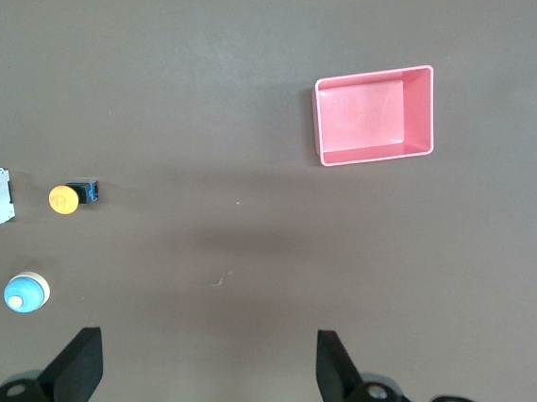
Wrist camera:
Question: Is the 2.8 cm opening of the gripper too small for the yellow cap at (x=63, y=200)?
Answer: Yes.

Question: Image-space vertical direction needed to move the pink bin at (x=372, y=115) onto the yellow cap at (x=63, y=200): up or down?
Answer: Down.

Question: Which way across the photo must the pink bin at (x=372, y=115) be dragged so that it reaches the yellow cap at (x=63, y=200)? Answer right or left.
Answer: Left.

